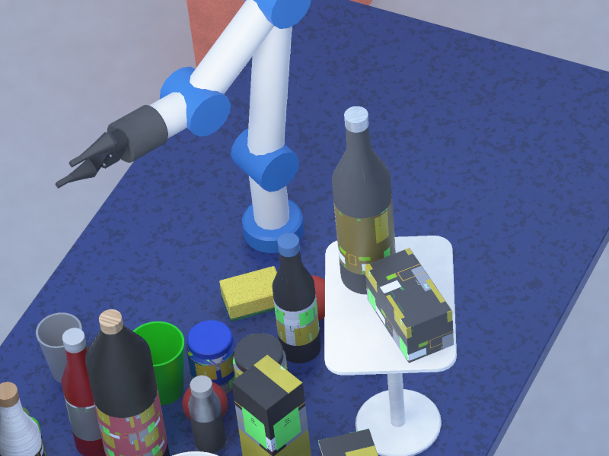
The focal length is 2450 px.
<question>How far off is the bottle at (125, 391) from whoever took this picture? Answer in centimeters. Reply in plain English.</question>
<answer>From where the picture was taken, the bottle at (125, 391) is about 325 centimeters away.</answer>
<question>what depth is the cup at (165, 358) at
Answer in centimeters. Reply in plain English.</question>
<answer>Along the camera's viewing axis, the cup at (165, 358) is 352 centimeters out.</answer>
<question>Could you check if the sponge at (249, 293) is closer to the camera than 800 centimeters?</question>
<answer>yes</answer>
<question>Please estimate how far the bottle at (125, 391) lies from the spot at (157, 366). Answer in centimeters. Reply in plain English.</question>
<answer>The estimated distance from the spot at (157, 366) to the bottle at (125, 391) is 17 centimeters.</answer>
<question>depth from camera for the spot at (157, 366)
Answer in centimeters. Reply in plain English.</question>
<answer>The photo places the spot at (157, 366) at a depth of 342 centimeters.</answer>
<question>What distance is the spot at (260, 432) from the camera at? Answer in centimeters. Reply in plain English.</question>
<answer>The spot at (260, 432) appears at a camera distance of 329 centimeters.</answer>
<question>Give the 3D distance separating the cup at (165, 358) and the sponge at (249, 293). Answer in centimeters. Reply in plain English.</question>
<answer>The Euclidean distance from the cup at (165, 358) to the sponge at (249, 293) measures 16 centimeters.</answer>
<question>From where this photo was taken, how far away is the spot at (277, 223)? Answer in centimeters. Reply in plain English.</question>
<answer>The scene depth at the spot at (277, 223) is 366 centimeters.</answer>
